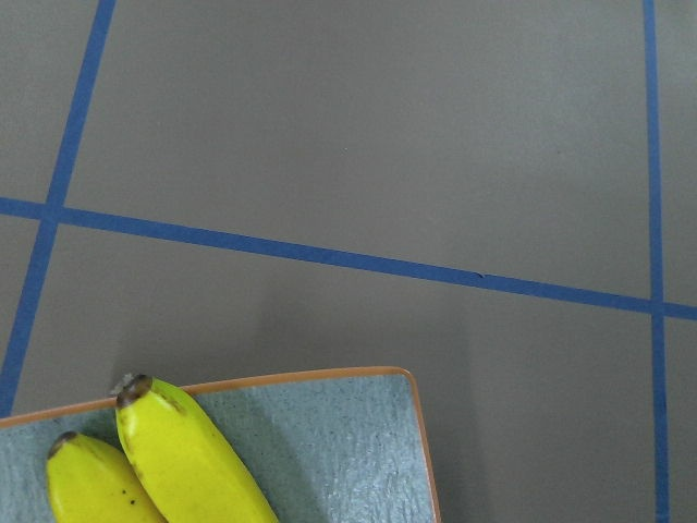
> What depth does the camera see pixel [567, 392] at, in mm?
I'd say 339 millimetres.
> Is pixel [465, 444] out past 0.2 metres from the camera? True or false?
true
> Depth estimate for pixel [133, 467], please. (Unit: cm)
Maybe 21.5 centimetres.
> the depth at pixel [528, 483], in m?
That's 0.322 metres.
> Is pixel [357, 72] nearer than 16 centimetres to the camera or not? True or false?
false
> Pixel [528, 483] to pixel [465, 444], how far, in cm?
I'd say 4.9 centimetres.
